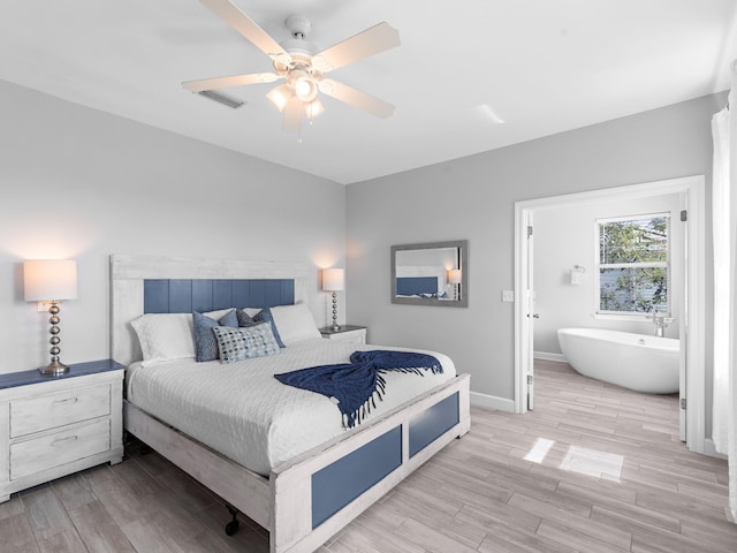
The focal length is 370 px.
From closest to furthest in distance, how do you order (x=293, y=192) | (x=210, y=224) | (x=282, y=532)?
(x=282, y=532)
(x=210, y=224)
(x=293, y=192)

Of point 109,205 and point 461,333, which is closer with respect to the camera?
point 109,205

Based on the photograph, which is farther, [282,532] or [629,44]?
[629,44]

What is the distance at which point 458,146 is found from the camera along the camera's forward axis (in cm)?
375

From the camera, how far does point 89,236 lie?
2.88 metres

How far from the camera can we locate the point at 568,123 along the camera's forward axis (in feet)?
10.5

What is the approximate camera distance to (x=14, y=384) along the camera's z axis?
2.28 metres

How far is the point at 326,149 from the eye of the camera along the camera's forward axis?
379 centimetres

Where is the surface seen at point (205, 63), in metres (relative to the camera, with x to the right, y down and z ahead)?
(-1.00, -1.31, 2.29)

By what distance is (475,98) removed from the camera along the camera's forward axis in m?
2.76

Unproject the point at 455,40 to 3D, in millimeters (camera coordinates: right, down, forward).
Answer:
(487, -1319, 2080)

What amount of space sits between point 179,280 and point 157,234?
1.44 ft

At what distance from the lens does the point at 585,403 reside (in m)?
3.84

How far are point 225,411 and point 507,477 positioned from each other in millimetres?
1850

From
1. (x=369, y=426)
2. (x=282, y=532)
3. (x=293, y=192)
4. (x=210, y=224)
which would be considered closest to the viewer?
(x=282, y=532)

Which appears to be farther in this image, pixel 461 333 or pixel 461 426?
pixel 461 333

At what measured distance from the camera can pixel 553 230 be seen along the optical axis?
5801mm

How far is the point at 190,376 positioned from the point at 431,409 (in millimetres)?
1654

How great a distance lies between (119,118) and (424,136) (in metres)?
2.59

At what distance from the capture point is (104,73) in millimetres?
2398

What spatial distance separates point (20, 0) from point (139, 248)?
5.80ft

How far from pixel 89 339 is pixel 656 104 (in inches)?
186

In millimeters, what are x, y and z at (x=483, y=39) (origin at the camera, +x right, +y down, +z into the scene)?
(639, -1319, 2070)
